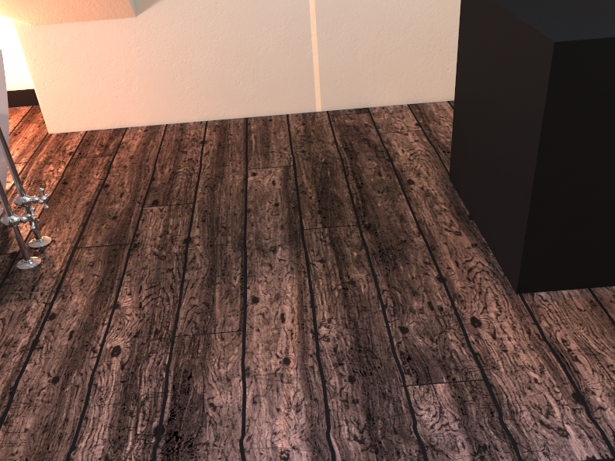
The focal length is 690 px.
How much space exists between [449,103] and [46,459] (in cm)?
273

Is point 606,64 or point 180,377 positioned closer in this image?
point 606,64

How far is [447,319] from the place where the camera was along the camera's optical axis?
204 centimetres

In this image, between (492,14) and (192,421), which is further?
(492,14)

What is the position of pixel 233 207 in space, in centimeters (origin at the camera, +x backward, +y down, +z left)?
(-276, -9, 30)

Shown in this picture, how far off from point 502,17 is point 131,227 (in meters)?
1.52

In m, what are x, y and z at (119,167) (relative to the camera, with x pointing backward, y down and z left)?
(-3.19, -0.29, 0.87)

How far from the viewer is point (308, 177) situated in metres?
2.97

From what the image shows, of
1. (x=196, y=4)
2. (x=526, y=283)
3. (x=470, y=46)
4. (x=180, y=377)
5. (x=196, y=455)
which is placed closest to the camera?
(x=196, y=455)

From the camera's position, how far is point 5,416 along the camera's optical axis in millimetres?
1791

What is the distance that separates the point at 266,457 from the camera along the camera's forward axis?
5.34 feet

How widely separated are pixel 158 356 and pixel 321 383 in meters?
0.49

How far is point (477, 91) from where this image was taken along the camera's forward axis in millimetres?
2369

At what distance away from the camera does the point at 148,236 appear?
102 inches

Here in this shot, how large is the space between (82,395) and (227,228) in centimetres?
94

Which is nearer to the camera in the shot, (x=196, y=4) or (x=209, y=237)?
(x=209, y=237)

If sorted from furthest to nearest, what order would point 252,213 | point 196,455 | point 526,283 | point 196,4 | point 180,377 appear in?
1. point 196,4
2. point 252,213
3. point 526,283
4. point 180,377
5. point 196,455

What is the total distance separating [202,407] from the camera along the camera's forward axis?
5.84 feet

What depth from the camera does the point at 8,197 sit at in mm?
2972

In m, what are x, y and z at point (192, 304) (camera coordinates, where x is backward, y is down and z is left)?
(-2.18, 0.24, 0.37)

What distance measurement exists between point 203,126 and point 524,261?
6.68ft

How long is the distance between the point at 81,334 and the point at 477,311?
3.96 ft

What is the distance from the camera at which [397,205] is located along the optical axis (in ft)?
8.83
